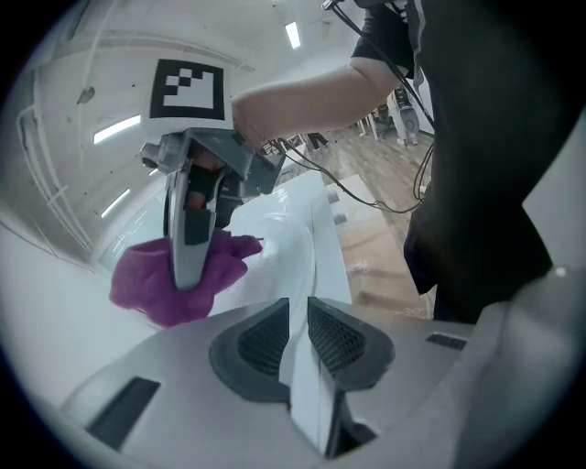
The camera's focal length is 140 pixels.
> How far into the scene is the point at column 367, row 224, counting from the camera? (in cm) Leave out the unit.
45.4
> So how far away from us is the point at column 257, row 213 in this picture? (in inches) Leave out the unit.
13.1
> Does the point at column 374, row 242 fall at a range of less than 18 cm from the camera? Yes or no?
no
